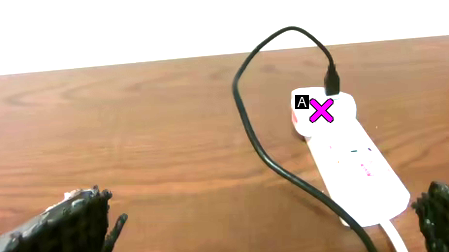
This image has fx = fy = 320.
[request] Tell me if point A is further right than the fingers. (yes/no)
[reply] yes
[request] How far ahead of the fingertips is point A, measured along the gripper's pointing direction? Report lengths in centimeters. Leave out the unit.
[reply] 23.3
